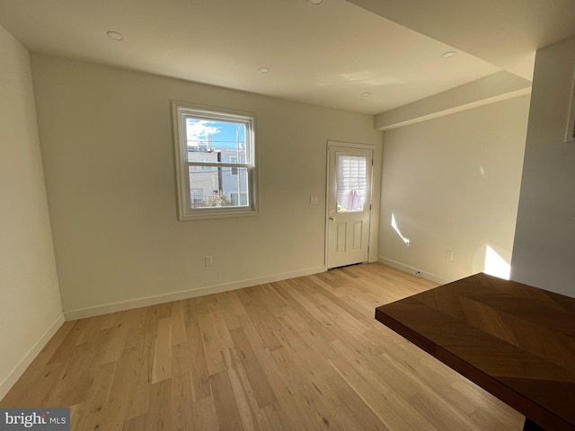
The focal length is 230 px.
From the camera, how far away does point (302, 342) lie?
6.66 feet

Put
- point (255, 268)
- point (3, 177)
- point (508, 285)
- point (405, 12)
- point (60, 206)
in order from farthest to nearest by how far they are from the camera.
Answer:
point (255, 268) → point (60, 206) → point (3, 177) → point (405, 12) → point (508, 285)

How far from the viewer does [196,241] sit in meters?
2.81

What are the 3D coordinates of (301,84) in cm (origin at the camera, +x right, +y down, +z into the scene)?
(16, -149, 265)

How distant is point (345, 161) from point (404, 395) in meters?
2.98

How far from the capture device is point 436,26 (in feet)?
4.80

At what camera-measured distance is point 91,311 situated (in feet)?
7.91

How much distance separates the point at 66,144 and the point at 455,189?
437 centimetres

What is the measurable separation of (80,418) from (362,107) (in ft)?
13.7

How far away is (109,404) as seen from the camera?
1.45 meters

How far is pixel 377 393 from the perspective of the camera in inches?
60.0

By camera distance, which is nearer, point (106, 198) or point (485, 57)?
point (485, 57)

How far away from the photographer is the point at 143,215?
253 centimetres

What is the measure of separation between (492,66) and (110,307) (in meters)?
4.57

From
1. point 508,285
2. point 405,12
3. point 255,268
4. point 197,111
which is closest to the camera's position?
point 508,285

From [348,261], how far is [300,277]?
960 millimetres

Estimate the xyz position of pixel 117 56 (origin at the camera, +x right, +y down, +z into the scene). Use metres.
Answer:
(-1.52, -1.42, 2.07)

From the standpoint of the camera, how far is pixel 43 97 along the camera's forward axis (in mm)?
2080

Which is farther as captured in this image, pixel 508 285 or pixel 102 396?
pixel 102 396

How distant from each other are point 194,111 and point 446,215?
3.49 meters

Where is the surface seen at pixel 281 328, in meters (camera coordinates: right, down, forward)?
(-0.06, 1.09, 2.24)

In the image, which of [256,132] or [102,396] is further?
[256,132]

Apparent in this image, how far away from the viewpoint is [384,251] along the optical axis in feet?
13.4
